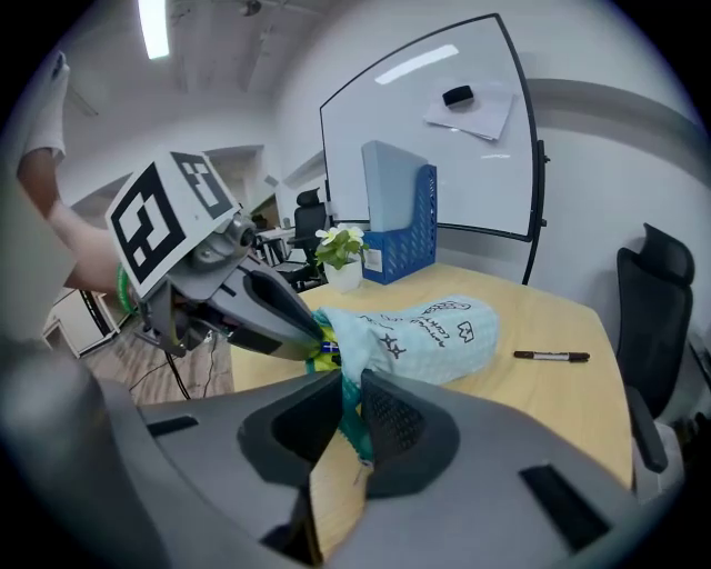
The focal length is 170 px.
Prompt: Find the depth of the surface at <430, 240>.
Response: Approx. 48.8 cm.

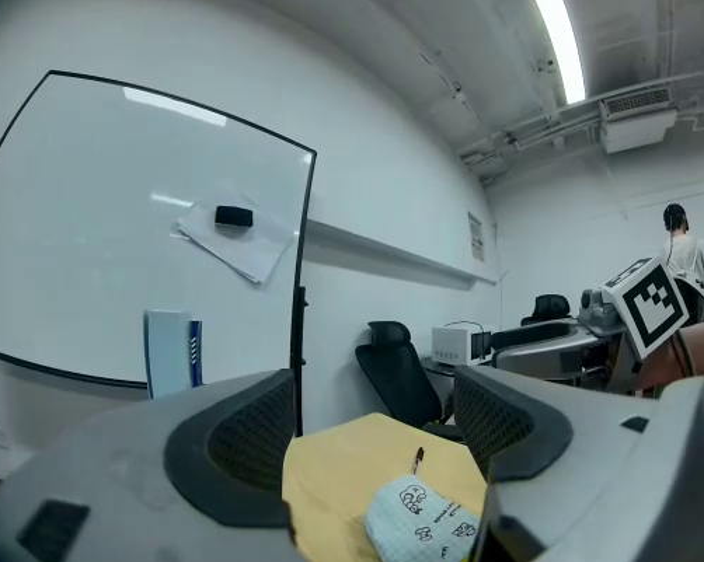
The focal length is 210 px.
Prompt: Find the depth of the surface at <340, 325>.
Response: Approx. 114.6 cm.

